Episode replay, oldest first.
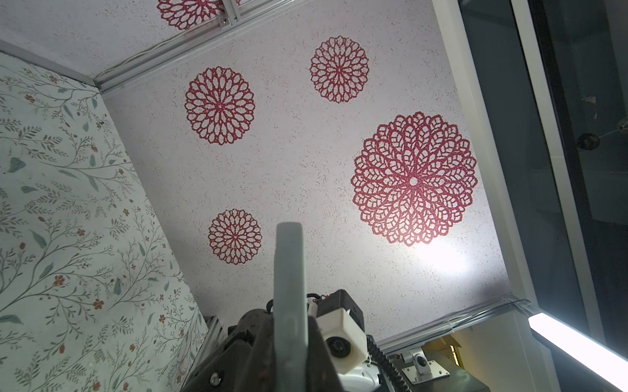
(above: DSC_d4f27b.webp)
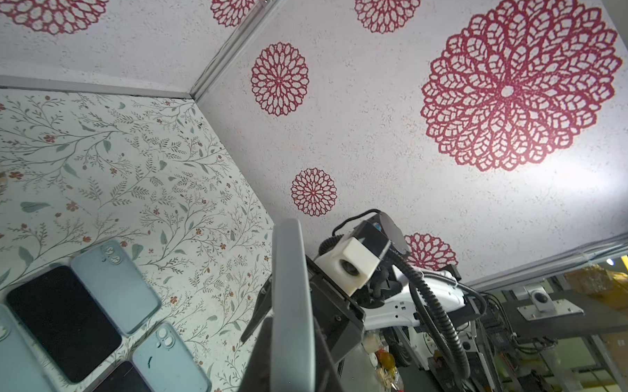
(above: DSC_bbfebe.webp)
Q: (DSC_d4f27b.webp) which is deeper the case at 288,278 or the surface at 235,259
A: The surface at 235,259.
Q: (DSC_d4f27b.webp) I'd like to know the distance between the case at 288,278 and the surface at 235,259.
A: 71.6 cm.
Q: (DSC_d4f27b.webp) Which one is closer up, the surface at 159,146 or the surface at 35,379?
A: The surface at 35,379.
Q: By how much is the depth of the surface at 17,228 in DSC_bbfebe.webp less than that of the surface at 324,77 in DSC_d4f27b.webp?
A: 39.1 cm.
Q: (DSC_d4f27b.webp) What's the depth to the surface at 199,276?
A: 72.1 cm.
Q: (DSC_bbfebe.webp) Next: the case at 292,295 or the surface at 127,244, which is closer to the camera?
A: The case at 292,295.
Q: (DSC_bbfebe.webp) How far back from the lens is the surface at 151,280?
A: 41.2 cm.
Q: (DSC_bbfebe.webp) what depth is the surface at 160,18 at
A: 52.3 cm.
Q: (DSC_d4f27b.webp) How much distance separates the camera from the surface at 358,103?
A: 70.8 cm.
